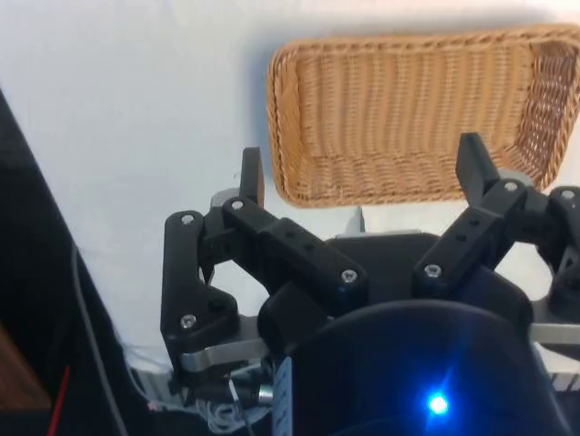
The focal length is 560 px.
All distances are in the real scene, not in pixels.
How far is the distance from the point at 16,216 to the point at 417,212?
112.9cm

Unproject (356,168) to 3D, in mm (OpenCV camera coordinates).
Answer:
(75, -56, 634)

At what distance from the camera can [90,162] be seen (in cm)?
64.9

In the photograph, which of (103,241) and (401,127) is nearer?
(401,127)

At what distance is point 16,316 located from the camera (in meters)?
1.556

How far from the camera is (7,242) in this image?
148.5 cm

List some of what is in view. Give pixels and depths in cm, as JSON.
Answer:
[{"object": "wicker basket", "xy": [415, 109], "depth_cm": 59.2}]

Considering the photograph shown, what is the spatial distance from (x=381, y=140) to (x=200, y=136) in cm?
20.1

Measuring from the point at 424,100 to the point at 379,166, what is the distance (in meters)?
0.089

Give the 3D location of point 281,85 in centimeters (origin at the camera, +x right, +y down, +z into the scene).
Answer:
(-0.8, -12.3, 51.9)

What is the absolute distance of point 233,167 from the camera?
0.658 metres

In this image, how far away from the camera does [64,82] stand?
579 millimetres

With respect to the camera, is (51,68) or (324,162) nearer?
(51,68)

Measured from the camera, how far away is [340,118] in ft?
1.962

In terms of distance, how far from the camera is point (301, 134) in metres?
0.610

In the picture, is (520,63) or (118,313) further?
(118,313)

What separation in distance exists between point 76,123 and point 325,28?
28.6cm

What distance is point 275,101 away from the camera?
1.724 ft
